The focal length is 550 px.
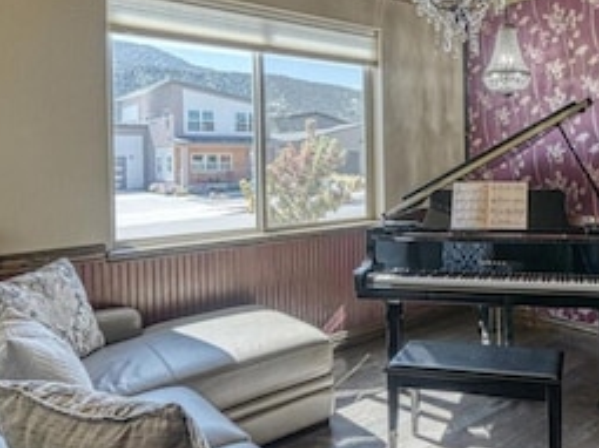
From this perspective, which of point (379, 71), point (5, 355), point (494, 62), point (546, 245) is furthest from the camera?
point (379, 71)

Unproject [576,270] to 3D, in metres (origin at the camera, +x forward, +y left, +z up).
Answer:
(2.72, -1.50, -0.27)

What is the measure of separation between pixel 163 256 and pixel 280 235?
28.7 inches

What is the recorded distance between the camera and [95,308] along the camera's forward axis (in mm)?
3505

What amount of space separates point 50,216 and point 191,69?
44.9 inches

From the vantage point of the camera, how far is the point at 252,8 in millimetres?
3733

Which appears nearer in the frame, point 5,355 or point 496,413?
point 5,355

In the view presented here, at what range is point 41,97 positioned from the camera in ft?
10.9

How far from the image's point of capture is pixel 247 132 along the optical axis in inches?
154

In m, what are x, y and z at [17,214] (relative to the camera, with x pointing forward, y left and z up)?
(3.33, 1.31, 0.08)

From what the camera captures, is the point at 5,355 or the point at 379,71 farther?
the point at 379,71

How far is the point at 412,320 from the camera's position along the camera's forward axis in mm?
4391

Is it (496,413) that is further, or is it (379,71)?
(379,71)

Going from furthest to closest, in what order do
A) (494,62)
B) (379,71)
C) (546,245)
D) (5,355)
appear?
1. (379,71)
2. (494,62)
3. (546,245)
4. (5,355)

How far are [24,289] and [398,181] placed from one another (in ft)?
8.06

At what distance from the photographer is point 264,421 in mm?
2863

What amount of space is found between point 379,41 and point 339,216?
140 cm

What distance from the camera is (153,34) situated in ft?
11.8

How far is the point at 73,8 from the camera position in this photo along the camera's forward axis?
3.34m

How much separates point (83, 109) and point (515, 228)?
246 centimetres

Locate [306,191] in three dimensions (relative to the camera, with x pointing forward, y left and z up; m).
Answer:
(4.14, -0.12, 0.25)

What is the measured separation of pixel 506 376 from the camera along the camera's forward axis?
2.24m

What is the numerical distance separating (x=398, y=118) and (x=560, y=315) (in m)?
2.02
